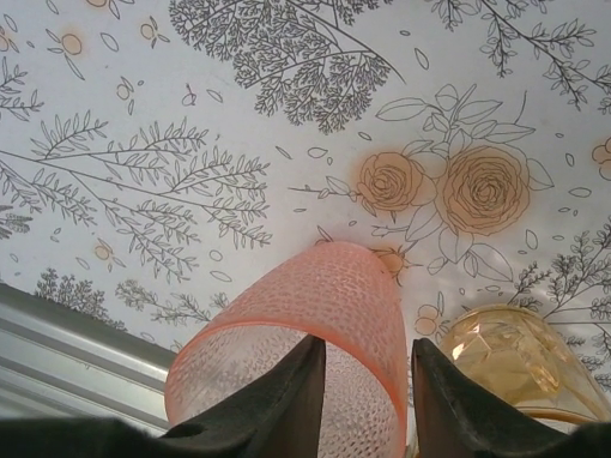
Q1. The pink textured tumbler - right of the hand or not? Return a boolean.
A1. false

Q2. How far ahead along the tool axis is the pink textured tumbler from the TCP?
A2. 1.4 centimeters

